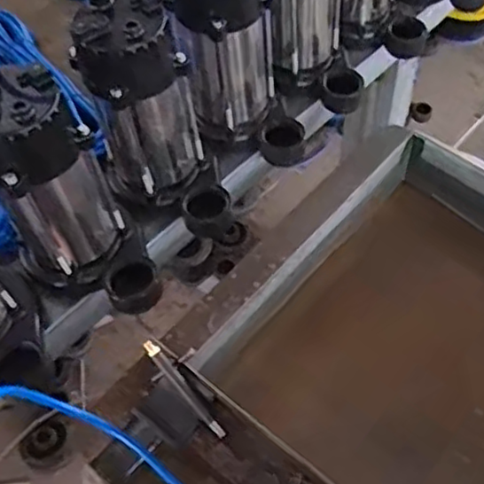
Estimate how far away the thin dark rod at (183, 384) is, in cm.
61.4
